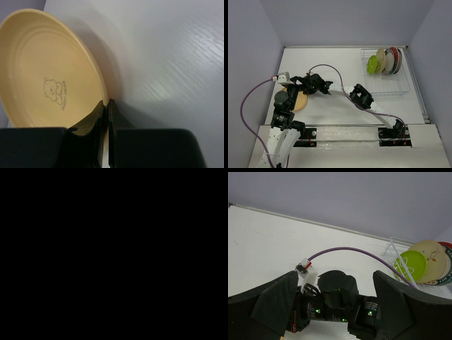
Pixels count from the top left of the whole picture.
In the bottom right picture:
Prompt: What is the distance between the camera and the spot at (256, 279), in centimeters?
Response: Close to 41.1 cm.

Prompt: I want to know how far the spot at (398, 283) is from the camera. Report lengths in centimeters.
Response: 10.4 cm or so.

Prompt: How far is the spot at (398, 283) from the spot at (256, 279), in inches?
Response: approx 17.0 in

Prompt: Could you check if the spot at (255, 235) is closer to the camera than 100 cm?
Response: Yes.

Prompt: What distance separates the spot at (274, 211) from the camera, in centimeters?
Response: Looks like 64.7 cm.

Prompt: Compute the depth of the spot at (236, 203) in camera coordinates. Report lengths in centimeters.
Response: It's roughly 59.8 cm from the lens.

